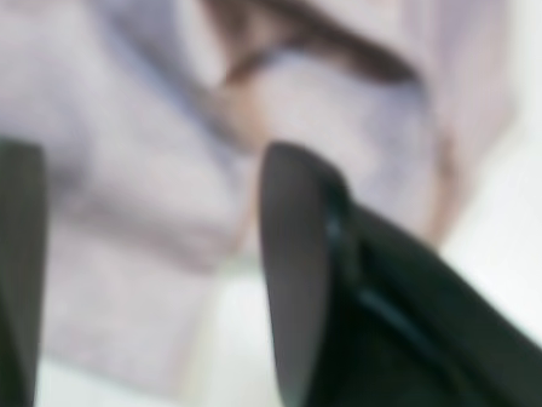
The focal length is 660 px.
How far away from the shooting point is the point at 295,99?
0.612 feet

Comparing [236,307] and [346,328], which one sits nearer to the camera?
[346,328]

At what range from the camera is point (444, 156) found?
0.196 m

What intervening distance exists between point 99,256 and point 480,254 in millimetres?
109

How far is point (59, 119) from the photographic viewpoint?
17.2cm

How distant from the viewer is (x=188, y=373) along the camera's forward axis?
187mm

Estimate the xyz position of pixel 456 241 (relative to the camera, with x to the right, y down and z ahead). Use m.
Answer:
(0.051, 0.011, 0.201)

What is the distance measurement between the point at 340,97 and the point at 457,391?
0.415 ft

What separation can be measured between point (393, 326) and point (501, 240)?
133 mm

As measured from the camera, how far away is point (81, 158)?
173 mm

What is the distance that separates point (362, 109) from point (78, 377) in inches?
4.28

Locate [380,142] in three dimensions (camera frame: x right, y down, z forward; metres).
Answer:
(0.028, -0.016, 0.191)

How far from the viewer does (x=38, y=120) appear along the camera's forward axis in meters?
0.170

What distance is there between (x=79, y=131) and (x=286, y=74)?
58mm

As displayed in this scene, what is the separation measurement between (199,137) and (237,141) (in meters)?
0.010

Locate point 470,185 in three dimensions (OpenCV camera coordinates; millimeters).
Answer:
(54, -4, 199)

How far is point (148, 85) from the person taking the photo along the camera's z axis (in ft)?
0.581

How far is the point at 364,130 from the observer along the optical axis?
0.190 meters

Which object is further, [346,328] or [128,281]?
[128,281]

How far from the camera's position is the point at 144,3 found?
0.172m
